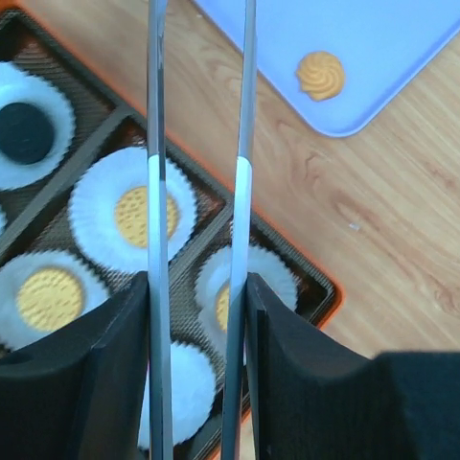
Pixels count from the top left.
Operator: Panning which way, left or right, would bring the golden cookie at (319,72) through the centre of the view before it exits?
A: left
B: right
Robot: B
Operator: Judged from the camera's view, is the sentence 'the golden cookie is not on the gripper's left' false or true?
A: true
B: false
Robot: A
